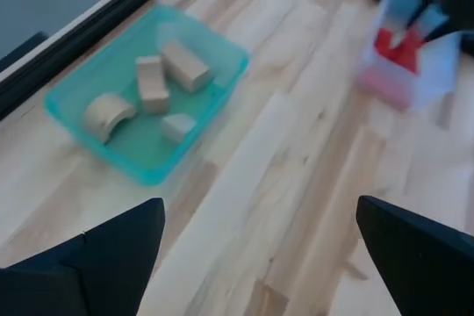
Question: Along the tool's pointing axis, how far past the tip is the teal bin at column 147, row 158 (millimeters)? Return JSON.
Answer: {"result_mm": 207}

